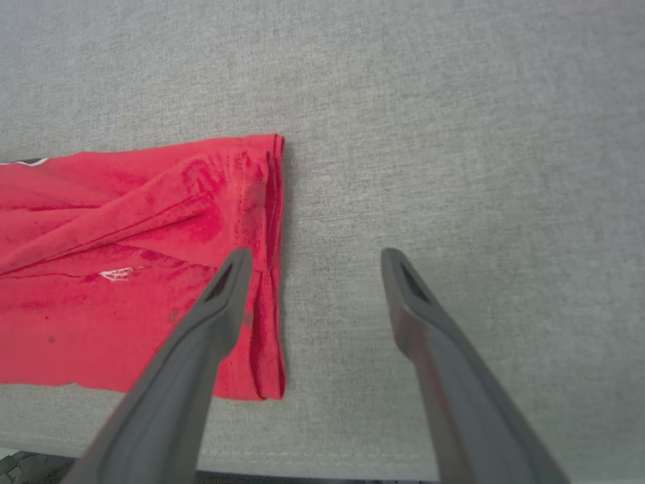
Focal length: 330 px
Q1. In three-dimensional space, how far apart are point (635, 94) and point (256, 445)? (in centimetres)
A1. 22.8 centimetres

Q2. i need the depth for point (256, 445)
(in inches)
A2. 5.8 inches

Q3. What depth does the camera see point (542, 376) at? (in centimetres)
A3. 13.2 centimetres

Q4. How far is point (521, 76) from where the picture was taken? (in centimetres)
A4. 14.8 centimetres

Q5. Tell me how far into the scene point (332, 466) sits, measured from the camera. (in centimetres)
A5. 14.1 centimetres

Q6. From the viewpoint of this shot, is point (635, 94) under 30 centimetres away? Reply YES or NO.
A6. YES

